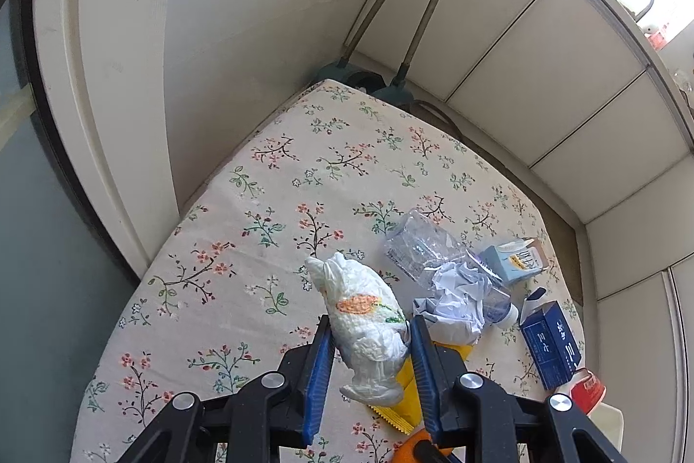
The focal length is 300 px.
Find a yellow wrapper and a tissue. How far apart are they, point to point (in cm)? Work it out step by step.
Yellow wrapper: at (404, 415), depth ≈ 23.7 cm
Tissue: at (370, 327), depth ≈ 10.7 cm
Gap in the image plane ≈ 12.1 cm
Depth gap = 23.7 − 10.7 = 13.0 cm
Total distance = √(gap in the image plane² + depth gap²) = √(12.1² + 13.0²) = 17.8 cm
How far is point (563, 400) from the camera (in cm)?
6.1
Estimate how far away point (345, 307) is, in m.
0.110
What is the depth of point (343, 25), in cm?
63.8
